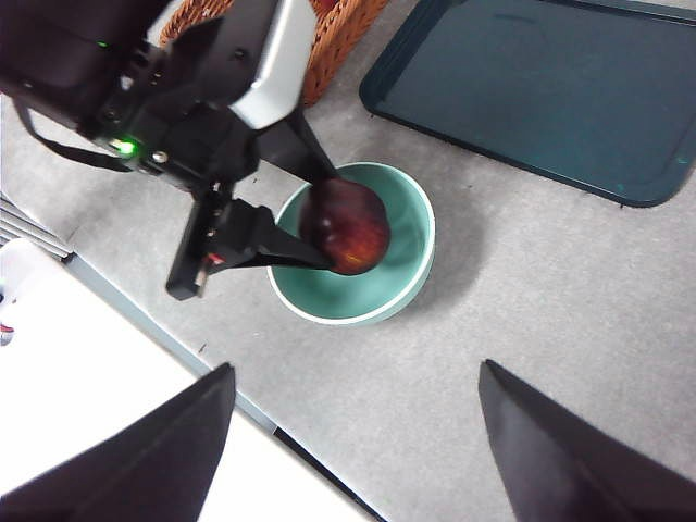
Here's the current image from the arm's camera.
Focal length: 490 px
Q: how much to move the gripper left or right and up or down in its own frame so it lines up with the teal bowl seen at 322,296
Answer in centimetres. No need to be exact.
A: Left by 3 cm and down by 8 cm.
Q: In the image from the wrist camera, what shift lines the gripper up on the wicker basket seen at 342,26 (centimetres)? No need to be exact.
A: Left by 1 cm and up by 10 cm.
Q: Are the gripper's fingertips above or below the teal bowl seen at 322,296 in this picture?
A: Below.
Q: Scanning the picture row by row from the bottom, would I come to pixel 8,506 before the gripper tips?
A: Yes.
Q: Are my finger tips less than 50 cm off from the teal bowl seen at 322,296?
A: Yes.
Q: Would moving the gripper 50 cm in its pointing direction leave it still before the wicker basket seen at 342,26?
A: No.
